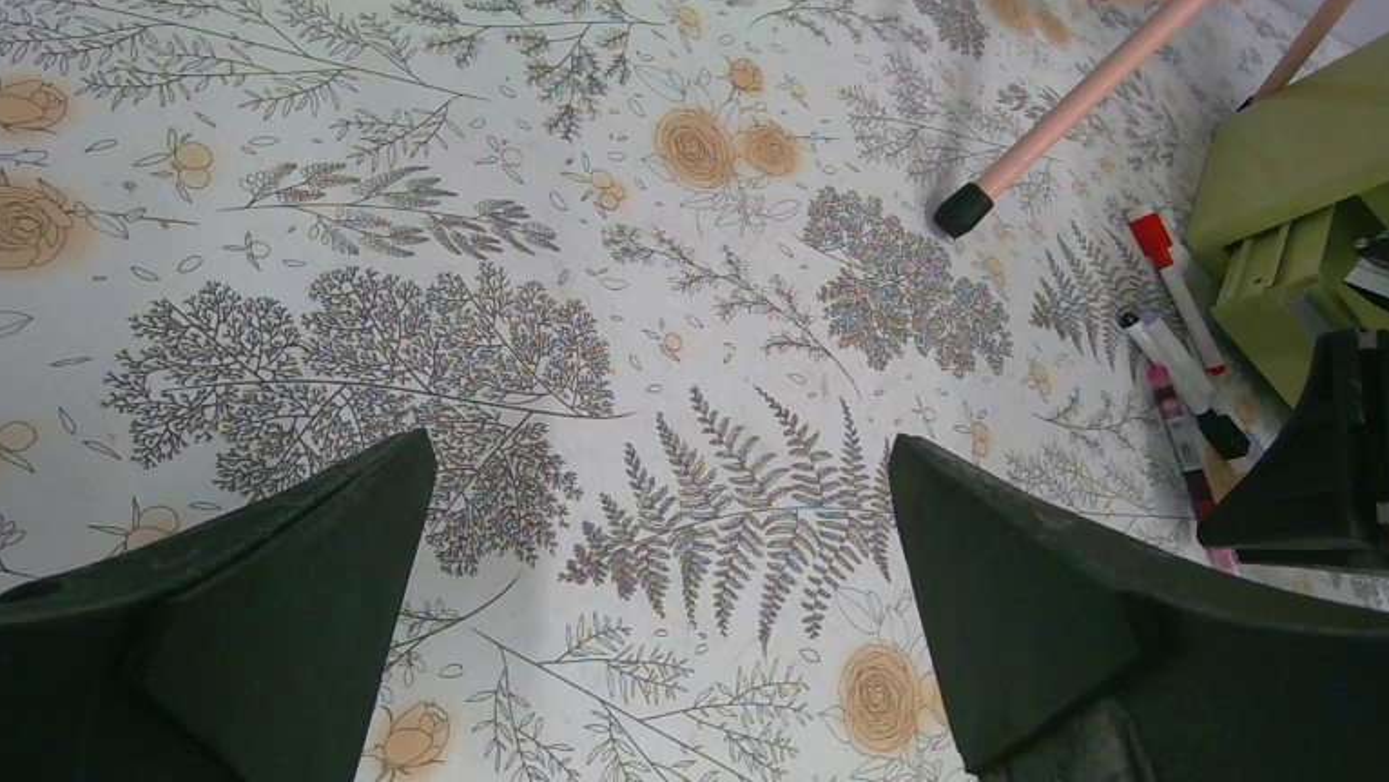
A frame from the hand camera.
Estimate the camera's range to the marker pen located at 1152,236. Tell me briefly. The depth is 47.4 cm.
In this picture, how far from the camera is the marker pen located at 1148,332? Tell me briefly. 44.1 cm, roughly.
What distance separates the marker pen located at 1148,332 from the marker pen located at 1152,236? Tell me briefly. Estimated: 7.2 cm.
